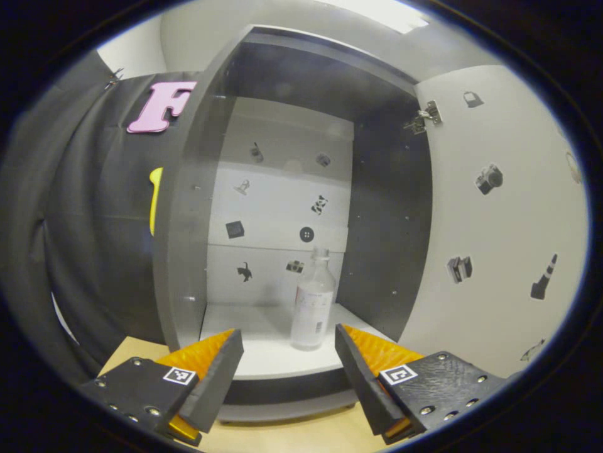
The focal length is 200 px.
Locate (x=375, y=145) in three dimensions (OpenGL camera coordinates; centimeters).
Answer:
(19.2, 23.2, -44.8)

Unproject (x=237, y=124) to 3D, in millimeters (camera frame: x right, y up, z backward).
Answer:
(-159, 298, -431)

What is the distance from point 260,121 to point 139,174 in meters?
0.436

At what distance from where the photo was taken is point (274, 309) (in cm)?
45.3

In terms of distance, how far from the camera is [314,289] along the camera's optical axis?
11.06 inches

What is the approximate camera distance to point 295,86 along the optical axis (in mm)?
368

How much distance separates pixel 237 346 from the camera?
125 mm

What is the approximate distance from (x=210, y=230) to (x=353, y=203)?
373 millimetres

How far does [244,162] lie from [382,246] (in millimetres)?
385

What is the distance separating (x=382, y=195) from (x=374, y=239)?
0.112m

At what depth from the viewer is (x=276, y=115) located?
465mm

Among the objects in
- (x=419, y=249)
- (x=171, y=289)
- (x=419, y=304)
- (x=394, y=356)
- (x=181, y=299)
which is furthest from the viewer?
(x=419, y=249)

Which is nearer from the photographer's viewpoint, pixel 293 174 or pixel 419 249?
pixel 419 249

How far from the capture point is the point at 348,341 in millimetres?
115

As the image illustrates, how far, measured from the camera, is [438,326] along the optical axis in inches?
8.45

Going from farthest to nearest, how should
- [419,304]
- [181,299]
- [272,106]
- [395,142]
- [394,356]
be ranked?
[272,106], [395,142], [419,304], [181,299], [394,356]

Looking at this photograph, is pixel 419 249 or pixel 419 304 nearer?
pixel 419 304

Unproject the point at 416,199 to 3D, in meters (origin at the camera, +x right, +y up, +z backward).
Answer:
(0.213, 0.058, -0.326)

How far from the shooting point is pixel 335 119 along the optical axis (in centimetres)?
52.5

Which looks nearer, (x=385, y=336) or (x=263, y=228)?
(x=385, y=336)

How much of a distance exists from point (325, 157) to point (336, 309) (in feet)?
1.514

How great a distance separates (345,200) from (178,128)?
0.468 meters

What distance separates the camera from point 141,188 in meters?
0.477
